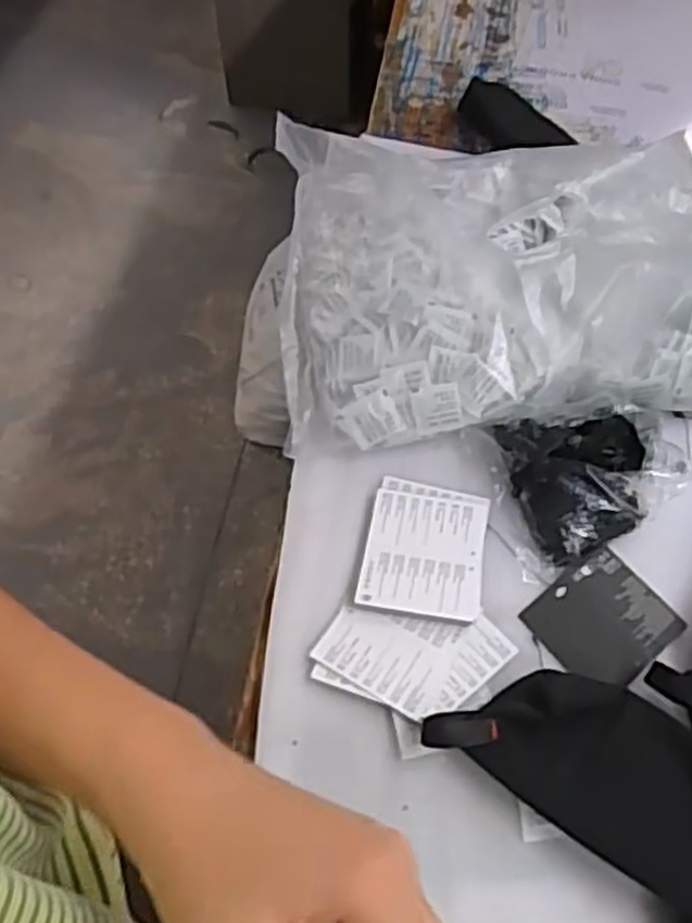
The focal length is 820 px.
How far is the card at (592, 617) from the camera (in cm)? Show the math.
Opposite edges: (555, 579), (644, 670)
Real size: about 9.7 cm
Size in the image = sqrt((644 - 555)^2 + (670 - 579)^2) = 127 px
Distance = focal length * real size / size in the image = 820 * 9.7 / 127 = 62.6 cm
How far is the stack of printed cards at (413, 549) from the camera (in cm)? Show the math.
Opposite edges: (440, 488), (414, 616)
Real size: about 10.2 cm
Size in the image = sqrt((440 - 414)^2 + (616 - 488)^2) = 131 px
Distance = focal length * real size / size in the image = 820 * 10.2 / 131 = 63.8 cm
